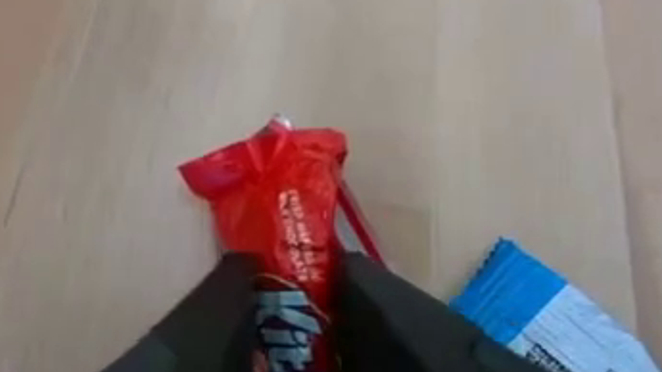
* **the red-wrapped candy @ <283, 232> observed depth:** 10 centimetres
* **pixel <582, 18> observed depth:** 16 centimetres
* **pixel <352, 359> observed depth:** 9 centimetres
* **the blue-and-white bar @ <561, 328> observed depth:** 12 centimetres
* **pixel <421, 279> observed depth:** 13 centimetres
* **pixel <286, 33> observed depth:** 14 centimetres
